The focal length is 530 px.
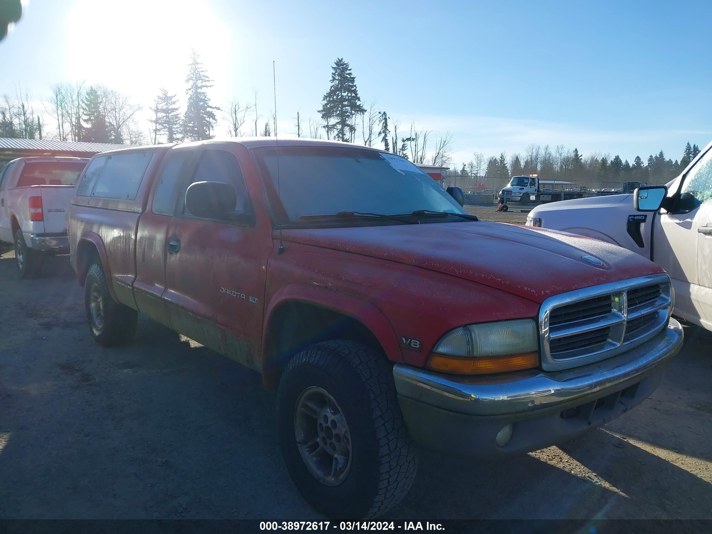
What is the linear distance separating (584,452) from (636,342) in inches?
42.2

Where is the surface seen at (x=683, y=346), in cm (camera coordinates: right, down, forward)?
(339, 82, 552)

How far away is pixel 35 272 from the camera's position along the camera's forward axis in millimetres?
9117

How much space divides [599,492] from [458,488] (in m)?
0.76

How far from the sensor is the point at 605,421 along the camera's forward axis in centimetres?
248

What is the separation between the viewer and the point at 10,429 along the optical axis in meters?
3.56

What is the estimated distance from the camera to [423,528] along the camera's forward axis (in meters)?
2.61

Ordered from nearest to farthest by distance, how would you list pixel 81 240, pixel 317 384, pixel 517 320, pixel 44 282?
pixel 517 320, pixel 317 384, pixel 81 240, pixel 44 282

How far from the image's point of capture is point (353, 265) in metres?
2.54

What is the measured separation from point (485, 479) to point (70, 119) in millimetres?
73199

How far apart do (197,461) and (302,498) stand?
75cm

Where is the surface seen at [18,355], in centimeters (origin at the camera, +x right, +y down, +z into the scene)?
(-322, 84, 508)

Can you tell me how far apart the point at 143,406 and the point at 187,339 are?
70.1 inches

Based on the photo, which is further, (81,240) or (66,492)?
(81,240)

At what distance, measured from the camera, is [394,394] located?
2326 mm

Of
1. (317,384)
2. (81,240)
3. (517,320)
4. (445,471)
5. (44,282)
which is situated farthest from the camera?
(44,282)

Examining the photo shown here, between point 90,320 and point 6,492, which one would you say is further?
point 90,320

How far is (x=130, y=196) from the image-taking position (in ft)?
15.3

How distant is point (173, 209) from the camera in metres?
4.00

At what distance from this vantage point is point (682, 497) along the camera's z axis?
2.84m

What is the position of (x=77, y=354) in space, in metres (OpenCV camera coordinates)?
(-2.68, 0.84, 5.12)

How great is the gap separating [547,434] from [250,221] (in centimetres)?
198
